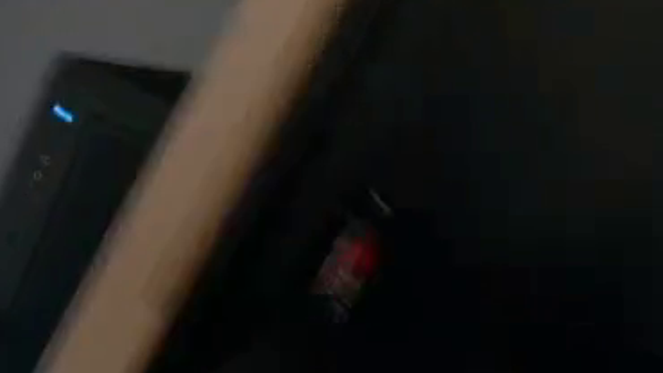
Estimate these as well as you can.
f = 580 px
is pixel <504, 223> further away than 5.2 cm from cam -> yes
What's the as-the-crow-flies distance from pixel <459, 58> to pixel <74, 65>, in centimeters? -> 45.6
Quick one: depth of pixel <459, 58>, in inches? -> 4.9
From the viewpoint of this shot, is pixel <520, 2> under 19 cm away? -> yes
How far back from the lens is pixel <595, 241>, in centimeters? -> 12.1
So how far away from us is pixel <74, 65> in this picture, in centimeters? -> 50.5
